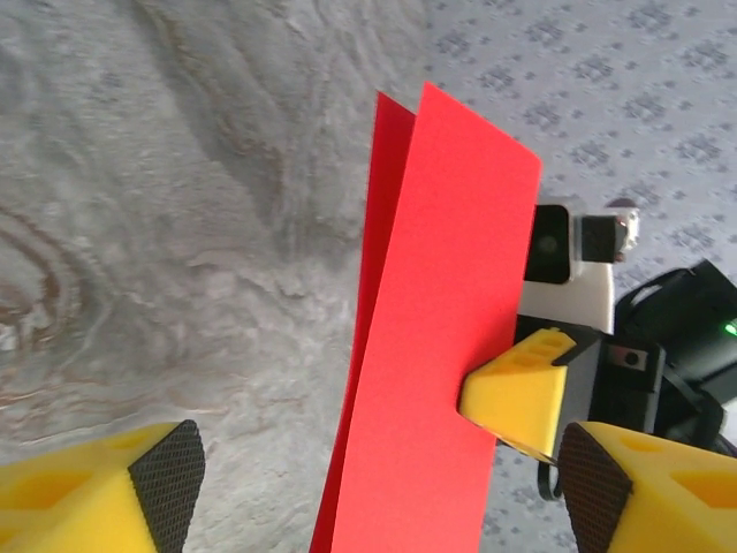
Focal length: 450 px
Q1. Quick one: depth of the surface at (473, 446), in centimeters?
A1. Depth: 17.7 cm.

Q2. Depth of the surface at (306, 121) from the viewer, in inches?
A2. 13.0 in, roughly.

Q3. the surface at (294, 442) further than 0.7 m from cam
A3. Nope

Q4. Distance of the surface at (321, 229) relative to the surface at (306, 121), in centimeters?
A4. Roughly 8.2 cm in a straight line.

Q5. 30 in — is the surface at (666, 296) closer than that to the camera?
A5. Yep

